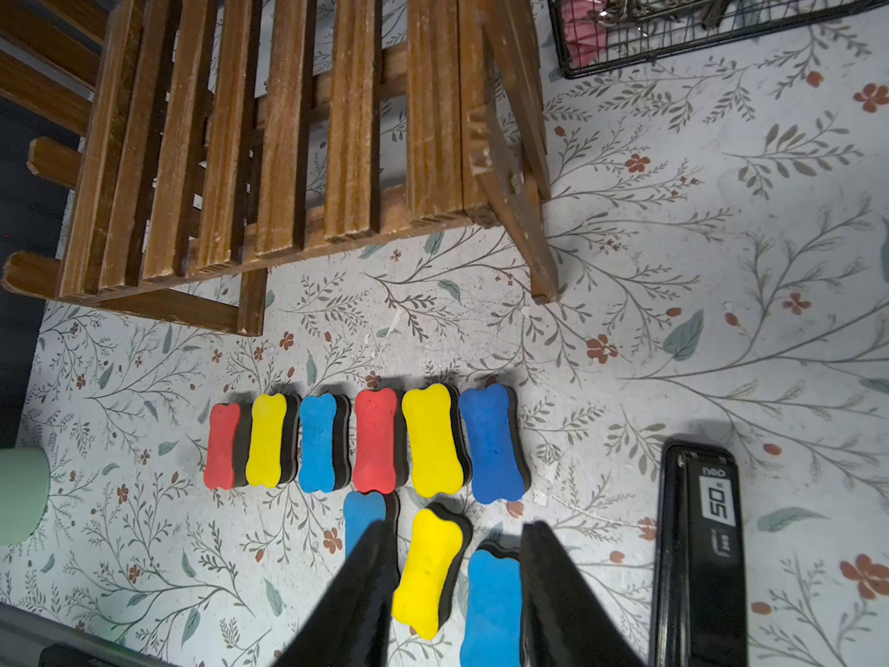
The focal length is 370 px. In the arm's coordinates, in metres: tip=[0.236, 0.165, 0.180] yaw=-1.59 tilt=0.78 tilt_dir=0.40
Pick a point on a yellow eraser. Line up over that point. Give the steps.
Yellow eraser: pixel (441, 531)
Where the gripper would land: (559, 468)
Offset right in the picture ~ -0.077 m
Offset up in the picture ~ -0.039 m
Picture right, in the arm's axes = (cos(yaw), sin(yaw)) = (cos(-1.59), sin(-1.59)) = (-0.019, -1.000)
Picture up, in the arm's axes = (-sin(yaw), cos(yaw)) = (1.000, -0.019)
Move = offset right * picture right + offset up * picture up = -0.077 * (-0.019, -1.000) + (-0.039) * (1.000, -0.019) = (-0.038, 0.078) m
Goal = tip + move = (0.236, 0.165) + (-0.038, 0.078) = (0.198, 0.243) m
Distance to move = sqrt((-0.038)**2 + 0.078**2) = 0.087 m
Already lined up (within 0.02 m)? 0.087 >= 0.02, so no
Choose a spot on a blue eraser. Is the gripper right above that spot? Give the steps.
Blue eraser: pixel (486, 406)
Where the gripper would land: (559, 468)
Offset right in the picture ~ -0.044 m
Offset up in the picture ~ 0.037 m
Picture right, in the arm's axes = (cos(yaw), sin(yaw)) = (cos(-1.59), sin(-1.59)) = (-0.019, -1.000)
Picture up, in the arm's axes = (-sin(yaw), cos(yaw)) = (1.000, -0.019)
Move = offset right * picture right + offset up * picture up = -0.044 * (-0.019, -1.000) + 0.037 * (1.000, -0.019) = (0.038, 0.043) m
Goal = tip + move = (0.236, 0.165) + (0.038, 0.043) = (0.274, 0.208) m
Distance to move = sqrt(0.038**2 + 0.043**2) = 0.057 m
Lined up (within 0.02 m)? 0.057 >= 0.02, so no
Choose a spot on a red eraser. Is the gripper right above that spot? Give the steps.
Red eraser: pixel (379, 473)
Where the gripper would land: (559, 468)
Offset right in the picture ~ -0.129 m
Offset up in the picture ~ -0.007 m
Picture right, in the arm's axes = (cos(yaw), sin(yaw)) = (cos(-1.59), sin(-1.59)) = (-0.019, -1.000)
Picture up, in the arm's axes = (-sin(yaw), cos(yaw)) = (1.000, -0.019)
Move = offset right * picture right + offset up * picture up = -0.129 * (-0.019, -1.000) + (-0.007) * (1.000, -0.019) = (-0.005, 0.129) m
Goal = tip + move = (0.236, 0.165) + (-0.005, 0.129) = (0.231, 0.294) m
Distance to move = sqrt((-0.005)**2 + 0.129**2) = 0.129 m
Lined up (within 0.02 m)? 0.129 >= 0.02, so no
